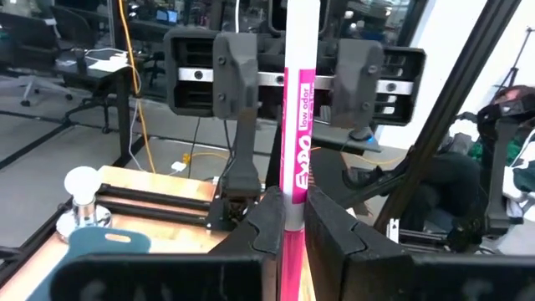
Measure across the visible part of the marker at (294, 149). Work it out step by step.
Actual span ~ 1.0 cm
Endpoints: (281, 149), (309, 151)
Apparent span = sqrt((309 - 281)**2 + (151 - 149)**2) = 28 px
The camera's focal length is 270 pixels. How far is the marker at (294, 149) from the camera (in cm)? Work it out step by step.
Distance from the camera = focal length * actual span / apparent span = 270 * 1.0 / 28 = 9.6 cm
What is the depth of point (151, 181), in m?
0.731
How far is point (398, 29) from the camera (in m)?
2.722
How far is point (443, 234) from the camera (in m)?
0.743
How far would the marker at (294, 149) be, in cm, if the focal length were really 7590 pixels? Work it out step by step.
Distance from the camera = focal length * actual span / apparent span = 7590 * 1.0 / 28 = 271.1 cm
